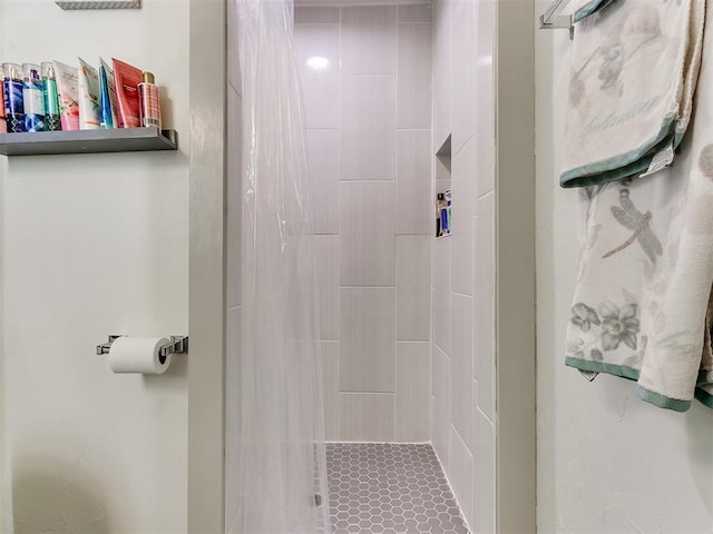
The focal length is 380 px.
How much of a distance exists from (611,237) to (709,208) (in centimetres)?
15

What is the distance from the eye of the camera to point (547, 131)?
0.78 m

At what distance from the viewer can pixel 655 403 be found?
0.38 m

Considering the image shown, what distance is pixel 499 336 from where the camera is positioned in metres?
0.83

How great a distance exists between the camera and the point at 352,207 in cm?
185

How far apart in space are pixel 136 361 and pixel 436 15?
186 cm

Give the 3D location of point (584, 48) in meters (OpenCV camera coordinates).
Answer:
(0.34, -0.33, 0.57)

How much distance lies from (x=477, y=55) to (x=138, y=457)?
4.49 ft

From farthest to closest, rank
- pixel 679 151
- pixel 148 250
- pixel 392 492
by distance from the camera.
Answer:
pixel 392 492
pixel 148 250
pixel 679 151

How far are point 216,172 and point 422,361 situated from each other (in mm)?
1357

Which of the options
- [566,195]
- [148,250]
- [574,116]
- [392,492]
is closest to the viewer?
[574,116]

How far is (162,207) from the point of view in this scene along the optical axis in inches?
35.4

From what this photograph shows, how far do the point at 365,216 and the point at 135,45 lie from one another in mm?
1149

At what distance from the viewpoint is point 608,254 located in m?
0.50

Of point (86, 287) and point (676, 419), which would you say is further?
point (86, 287)

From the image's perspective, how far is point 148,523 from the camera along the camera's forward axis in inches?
35.5

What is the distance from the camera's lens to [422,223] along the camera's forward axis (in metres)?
1.85

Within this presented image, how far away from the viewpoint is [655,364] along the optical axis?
0.38 metres

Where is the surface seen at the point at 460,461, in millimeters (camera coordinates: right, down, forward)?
(350, 653, 1263)

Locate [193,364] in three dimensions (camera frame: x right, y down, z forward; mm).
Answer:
(-359, 214, 828)

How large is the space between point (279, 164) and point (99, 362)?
64 cm

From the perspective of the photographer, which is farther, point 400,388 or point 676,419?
point 400,388

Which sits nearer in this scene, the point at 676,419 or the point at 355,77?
the point at 676,419
